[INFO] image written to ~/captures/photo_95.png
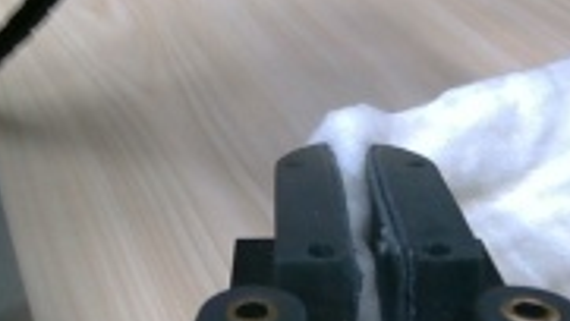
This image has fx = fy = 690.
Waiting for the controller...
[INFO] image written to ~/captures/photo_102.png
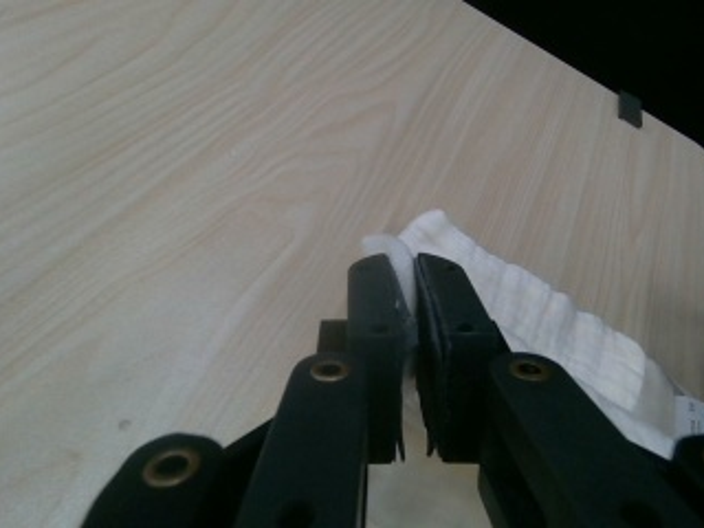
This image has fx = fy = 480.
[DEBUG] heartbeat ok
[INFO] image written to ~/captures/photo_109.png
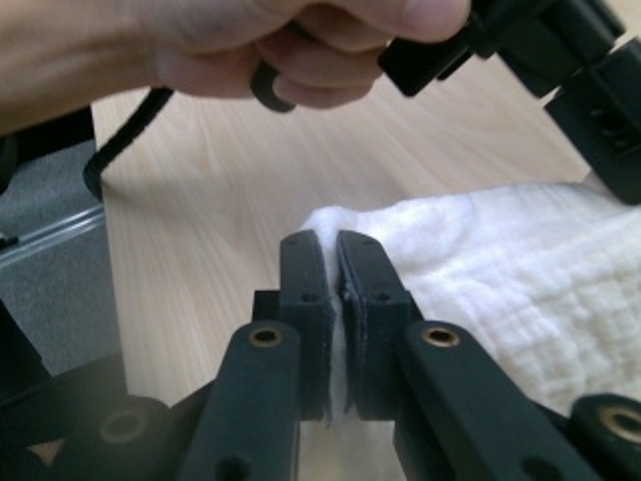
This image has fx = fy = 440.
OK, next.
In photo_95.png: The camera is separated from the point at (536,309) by 7.2 centimeters.
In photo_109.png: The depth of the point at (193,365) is 19.6 centimeters.
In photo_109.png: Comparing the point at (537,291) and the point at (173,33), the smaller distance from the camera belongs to the point at (537,291).
